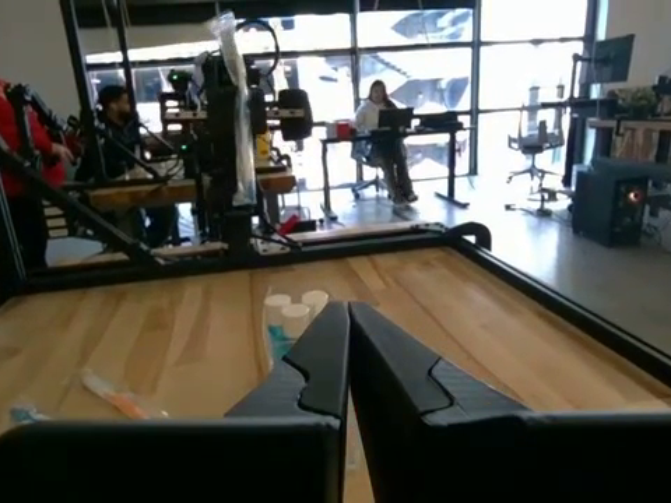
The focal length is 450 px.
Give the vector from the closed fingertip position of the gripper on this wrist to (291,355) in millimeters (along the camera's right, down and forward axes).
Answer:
(-12, 0, -33)

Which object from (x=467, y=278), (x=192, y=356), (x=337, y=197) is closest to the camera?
(x=192, y=356)

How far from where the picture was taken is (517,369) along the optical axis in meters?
0.441

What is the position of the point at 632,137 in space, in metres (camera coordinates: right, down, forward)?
(2.126, -0.817, 3.343)

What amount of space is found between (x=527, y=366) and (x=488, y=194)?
415.5 centimetres

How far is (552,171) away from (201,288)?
4.053m

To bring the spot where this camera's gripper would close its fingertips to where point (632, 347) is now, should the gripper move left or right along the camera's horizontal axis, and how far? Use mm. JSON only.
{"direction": "right", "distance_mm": 275}

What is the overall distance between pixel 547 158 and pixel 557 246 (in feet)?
4.320

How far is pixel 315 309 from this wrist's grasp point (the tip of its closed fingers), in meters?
0.257

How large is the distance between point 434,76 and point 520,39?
2.773ft

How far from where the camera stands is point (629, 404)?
385 mm

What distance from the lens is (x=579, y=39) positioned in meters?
4.261

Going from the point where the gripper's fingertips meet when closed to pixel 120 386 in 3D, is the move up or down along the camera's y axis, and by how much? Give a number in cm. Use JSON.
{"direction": "down", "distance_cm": 11.8}

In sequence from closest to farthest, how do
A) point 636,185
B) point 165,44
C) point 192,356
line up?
point 192,356
point 636,185
point 165,44

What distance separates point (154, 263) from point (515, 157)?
4.375 meters

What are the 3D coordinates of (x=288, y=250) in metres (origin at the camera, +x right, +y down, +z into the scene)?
(-0.080, -0.001, 0.761)

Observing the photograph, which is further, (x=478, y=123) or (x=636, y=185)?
(x=478, y=123)

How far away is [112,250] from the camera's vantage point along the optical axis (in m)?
0.766

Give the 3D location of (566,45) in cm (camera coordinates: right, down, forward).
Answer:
(213.8, -191.1, 427.9)

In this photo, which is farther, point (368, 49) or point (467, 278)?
point (368, 49)

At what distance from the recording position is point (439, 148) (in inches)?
171.09

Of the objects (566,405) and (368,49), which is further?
(368,49)

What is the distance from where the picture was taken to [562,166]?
3.982 metres

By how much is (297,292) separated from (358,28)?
158.83 inches

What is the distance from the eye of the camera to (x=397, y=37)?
4184mm

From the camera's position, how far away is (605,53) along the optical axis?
370.8cm

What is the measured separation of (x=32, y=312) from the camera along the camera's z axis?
61.4 cm
